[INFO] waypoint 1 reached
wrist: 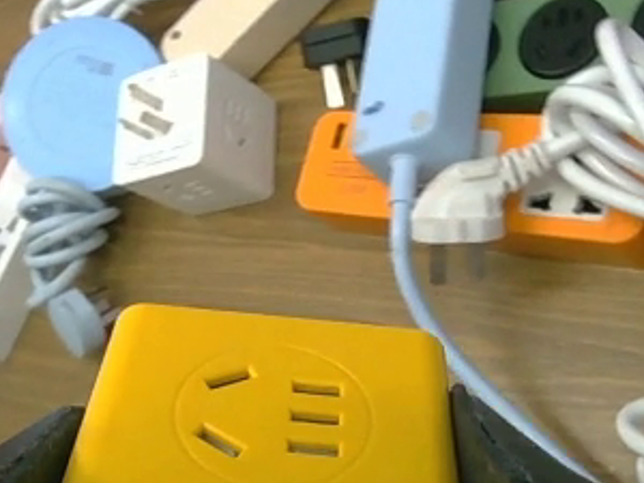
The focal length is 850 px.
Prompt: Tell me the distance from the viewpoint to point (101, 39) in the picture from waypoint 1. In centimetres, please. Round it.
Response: 48 centimeters

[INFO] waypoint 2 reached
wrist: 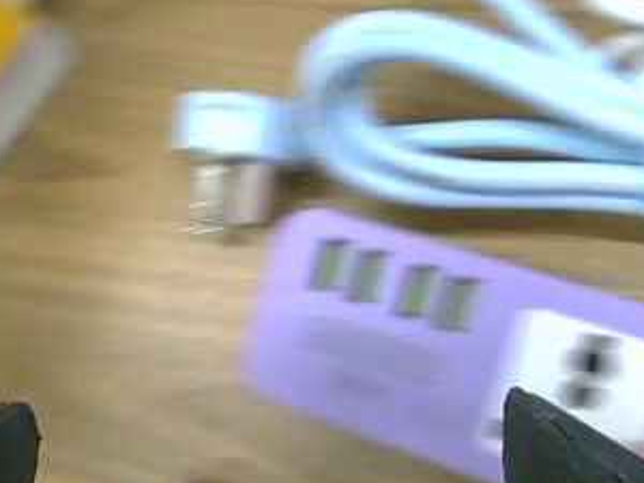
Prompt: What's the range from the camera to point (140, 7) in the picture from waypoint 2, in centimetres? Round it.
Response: 27 centimeters

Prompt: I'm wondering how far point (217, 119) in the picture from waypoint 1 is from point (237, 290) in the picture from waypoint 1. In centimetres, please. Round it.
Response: 9 centimeters

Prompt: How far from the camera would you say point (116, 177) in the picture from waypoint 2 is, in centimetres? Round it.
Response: 26 centimeters

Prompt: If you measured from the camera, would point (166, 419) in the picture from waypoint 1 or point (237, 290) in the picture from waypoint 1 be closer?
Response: point (166, 419) in the picture from waypoint 1

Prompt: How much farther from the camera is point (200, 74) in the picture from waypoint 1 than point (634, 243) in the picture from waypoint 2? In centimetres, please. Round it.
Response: 19 centimeters

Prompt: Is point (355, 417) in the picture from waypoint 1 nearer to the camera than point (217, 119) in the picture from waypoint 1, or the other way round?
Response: point (355, 417) in the picture from waypoint 1

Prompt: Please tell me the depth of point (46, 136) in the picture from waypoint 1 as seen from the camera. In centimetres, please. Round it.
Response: 48 centimeters

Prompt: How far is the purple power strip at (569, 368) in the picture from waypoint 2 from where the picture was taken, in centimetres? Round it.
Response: 19 centimeters

